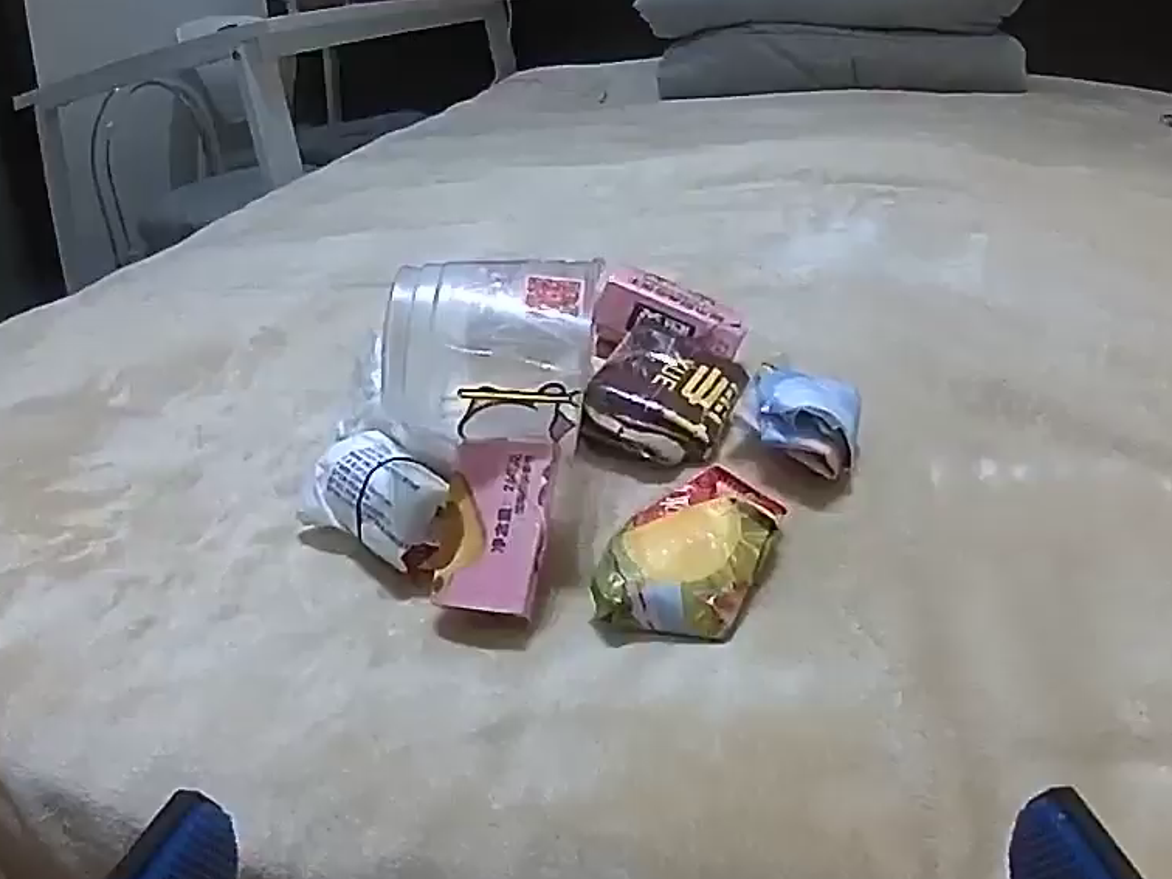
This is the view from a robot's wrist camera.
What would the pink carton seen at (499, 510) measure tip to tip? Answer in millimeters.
My estimate is 60 millimeters.

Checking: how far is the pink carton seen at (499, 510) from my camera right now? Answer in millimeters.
325 millimeters or so.

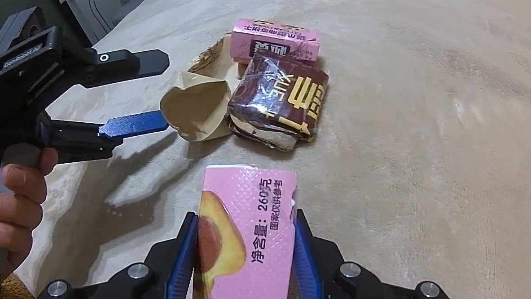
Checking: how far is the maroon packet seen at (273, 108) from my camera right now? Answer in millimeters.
165 millimeters or so.

